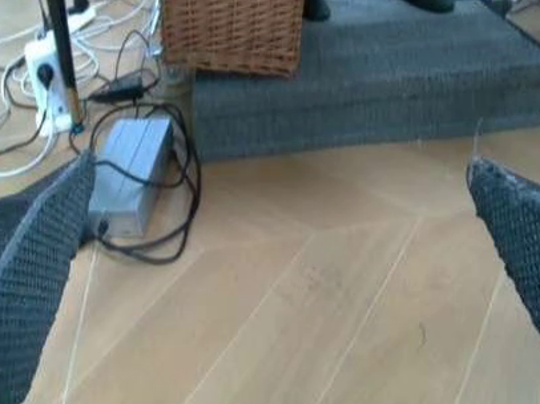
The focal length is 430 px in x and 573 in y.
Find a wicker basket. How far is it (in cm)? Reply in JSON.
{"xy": [230, 7], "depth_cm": 86.0}
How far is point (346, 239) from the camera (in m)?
0.753
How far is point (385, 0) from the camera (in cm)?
119.4
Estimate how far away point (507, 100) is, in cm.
91.1
